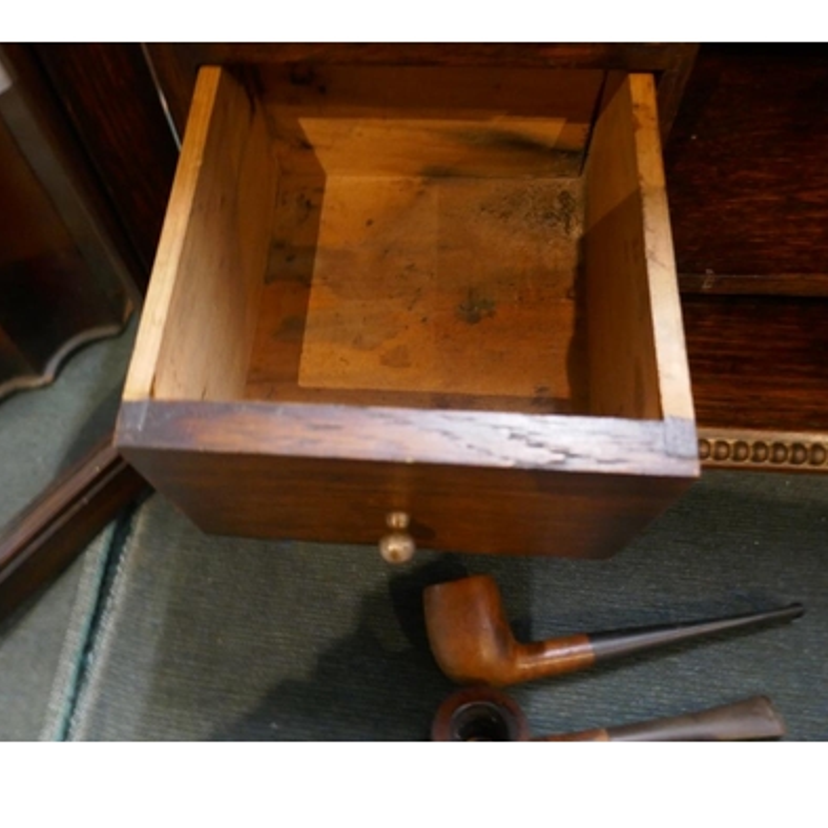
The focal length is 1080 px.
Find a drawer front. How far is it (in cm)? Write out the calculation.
Pixel: (412, 475)
Endpoints: (122, 450), (681, 488)
Apparent size = √((681 − 122)² + (488 − 450)²) = 560 px
Real size ≈ 16.4 cm
Distance = focal length × real size / apparent size = 1080 × 16.4 / 560 = 31.6 cm
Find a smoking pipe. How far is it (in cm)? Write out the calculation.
Pixel: (513, 660)
Endpoints: (429, 635), (799, 614)
Apparent size = √((799 − 429)² + (635 − 614)²) = 371 px
Real size ≈ 13.9 cm
Distance = focal length × real size / apparent size = 1080 × 13.9 / 371 = 40.5 cm
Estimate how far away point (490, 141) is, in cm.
43.4
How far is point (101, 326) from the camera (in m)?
0.512
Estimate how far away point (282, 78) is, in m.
0.406
